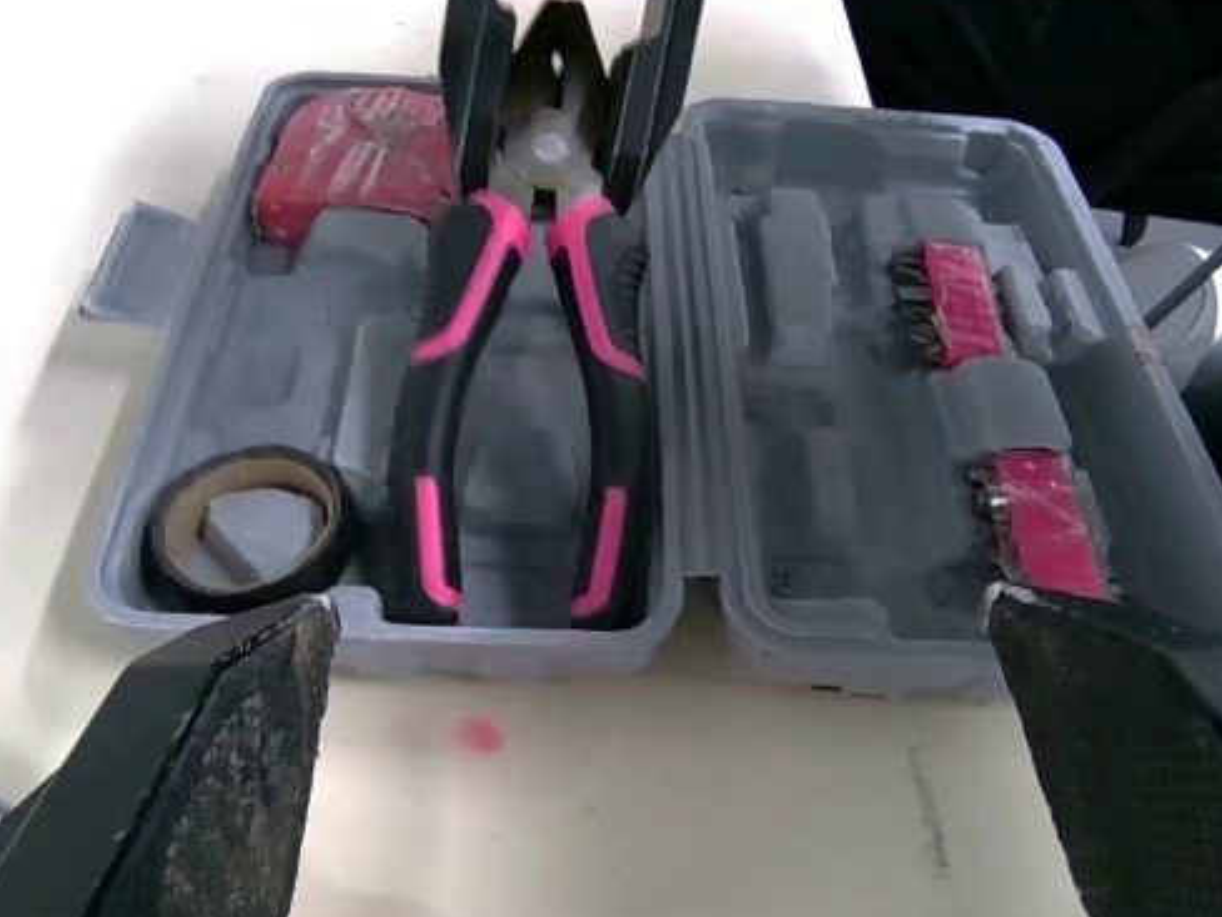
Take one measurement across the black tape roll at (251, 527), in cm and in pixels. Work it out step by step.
Real size ≈ 4.3 cm
Opposite edges: (142, 555), (351, 502)
Apparent size = √((351 - 142)² + (555 - 502)²) = 216 px
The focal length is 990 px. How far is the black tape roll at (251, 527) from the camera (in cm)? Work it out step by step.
Depth = focal length × real size / apparent size = 990 × 4.3 / 216 = 19.7 cm
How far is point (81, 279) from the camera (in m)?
0.27
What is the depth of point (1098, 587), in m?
0.21
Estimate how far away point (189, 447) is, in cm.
22.4
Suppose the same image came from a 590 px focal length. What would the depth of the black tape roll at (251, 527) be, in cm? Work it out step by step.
Depth = focal length × real size / apparent size = 590 × 4.3 / 216 = 11.7 cm
